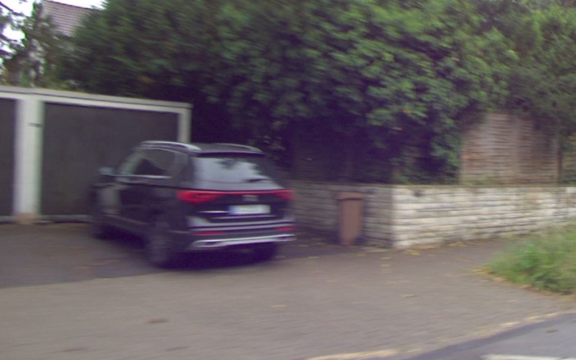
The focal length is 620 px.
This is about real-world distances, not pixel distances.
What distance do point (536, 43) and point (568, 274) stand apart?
8.95m

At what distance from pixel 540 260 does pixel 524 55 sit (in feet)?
28.0

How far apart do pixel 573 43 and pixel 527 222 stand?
4556 mm

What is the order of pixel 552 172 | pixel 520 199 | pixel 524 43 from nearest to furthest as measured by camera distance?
pixel 520 199, pixel 552 172, pixel 524 43

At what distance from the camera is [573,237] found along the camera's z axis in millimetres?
8151

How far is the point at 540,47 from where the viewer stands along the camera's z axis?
14763mm

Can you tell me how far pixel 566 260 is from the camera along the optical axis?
8.00 metres

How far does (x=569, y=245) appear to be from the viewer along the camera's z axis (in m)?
8.80

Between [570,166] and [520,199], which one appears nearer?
[520,199]

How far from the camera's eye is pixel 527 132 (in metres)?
13.4

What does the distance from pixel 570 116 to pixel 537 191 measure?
77.2 inches

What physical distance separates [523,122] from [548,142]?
112 cm

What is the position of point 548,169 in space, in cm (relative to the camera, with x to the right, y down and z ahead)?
(641, -23, 1383)

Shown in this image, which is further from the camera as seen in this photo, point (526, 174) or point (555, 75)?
point (555, 75)

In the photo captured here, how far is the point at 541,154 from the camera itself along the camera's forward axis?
13.8 m

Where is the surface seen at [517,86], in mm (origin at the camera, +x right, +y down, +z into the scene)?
(5971, -2222, 14610)

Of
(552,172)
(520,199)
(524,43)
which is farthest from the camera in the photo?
(524,43)

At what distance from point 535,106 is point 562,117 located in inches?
27.5

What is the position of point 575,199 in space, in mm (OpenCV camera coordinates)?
(7085, 458, 13837)

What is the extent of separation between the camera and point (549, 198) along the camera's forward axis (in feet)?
43.5

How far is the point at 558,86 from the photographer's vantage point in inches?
509

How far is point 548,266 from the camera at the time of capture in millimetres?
7848
